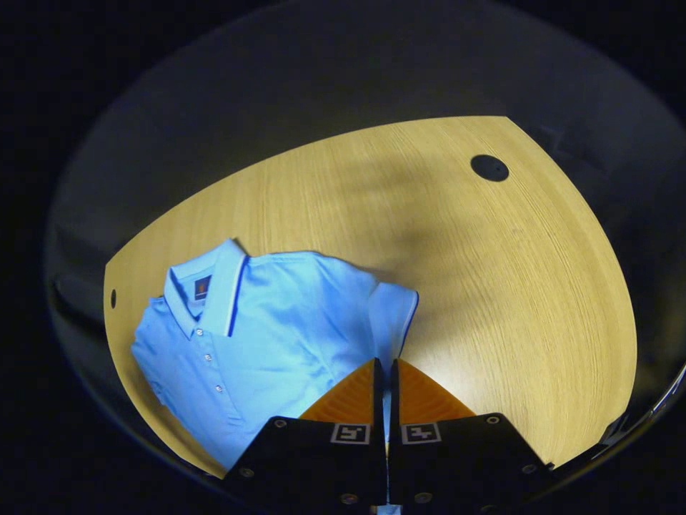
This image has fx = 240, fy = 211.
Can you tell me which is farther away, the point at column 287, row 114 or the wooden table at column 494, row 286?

point at column 287, row 114

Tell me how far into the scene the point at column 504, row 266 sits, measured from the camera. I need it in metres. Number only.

0.195

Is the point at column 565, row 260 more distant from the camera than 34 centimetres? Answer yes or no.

no

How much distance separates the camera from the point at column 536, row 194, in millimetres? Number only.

213

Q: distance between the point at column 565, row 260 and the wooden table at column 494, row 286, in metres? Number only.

0.113

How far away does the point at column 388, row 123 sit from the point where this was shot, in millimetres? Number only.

314

